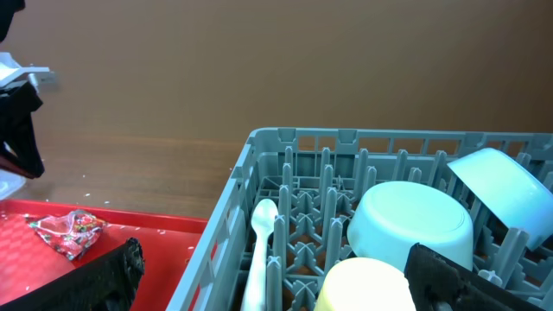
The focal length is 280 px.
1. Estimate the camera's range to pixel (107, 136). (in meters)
0.716 meters
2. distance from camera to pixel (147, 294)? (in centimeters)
29.3 centimeters
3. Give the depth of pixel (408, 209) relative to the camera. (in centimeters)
26.7 centimeters
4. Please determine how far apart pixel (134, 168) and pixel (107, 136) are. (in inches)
9.3 inches
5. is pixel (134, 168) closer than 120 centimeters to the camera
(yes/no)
yes
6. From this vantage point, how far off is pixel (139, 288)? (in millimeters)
299 millimeters
